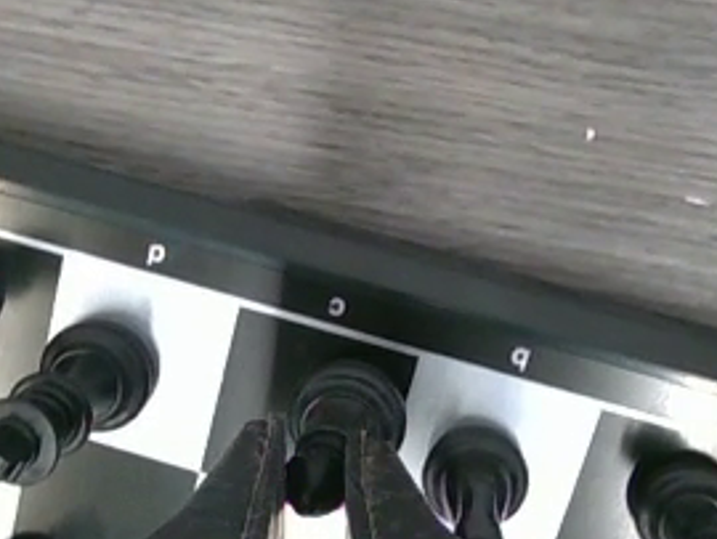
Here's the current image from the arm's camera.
The surface at (452, 521) vs the surface at (187, 118): is the first one farther from the camera?
Answer:
no
camera to the surface at (481, 296) distance pls
Roughly is fine.
Answer:
roughly 172 mm
Depth reading at the surface at (325, 290)? Roughly is fine.
Answer:
roughly 173 mm
For the log: distance between the surface at (386, 325) and the surface at (452, 521)? Roughly is fine.
Answer:
roughly 34 mm
Give the depth of the surface at (386, 325) relative to the camera. Roughly is fine.
Answer:
roughly 173 mm
Camera distance of the surface at (628, 436)? Roughly is fine.
Answer:
roughly 172 mm
At what distance from the camera does the surface at (519, 309) appear? Roughly is fine.
Answer:
roughly 171 mm
